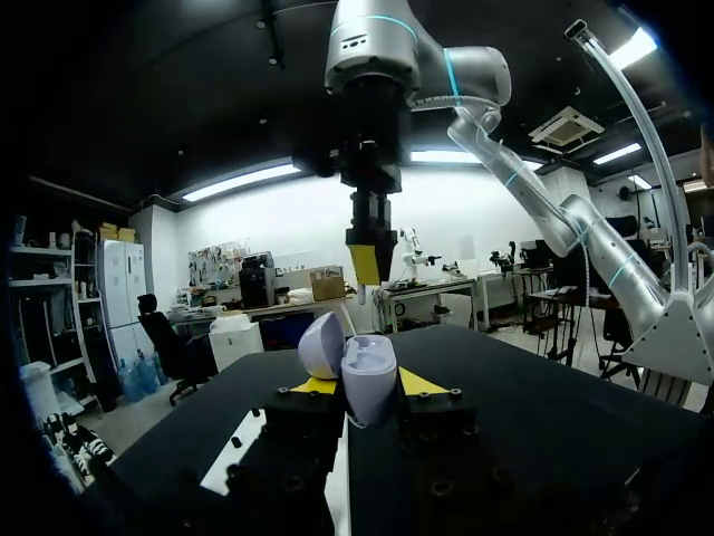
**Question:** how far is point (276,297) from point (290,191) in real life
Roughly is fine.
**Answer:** 155 centimetres.

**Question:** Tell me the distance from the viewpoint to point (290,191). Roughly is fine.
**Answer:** 310 centimetres.

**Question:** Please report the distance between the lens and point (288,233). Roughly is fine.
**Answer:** 307 centimetres.

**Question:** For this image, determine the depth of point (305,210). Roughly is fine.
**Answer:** 311 centimetres.

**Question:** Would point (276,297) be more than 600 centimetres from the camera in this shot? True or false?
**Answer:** False.

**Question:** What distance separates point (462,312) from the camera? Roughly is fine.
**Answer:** 292 centimetres.

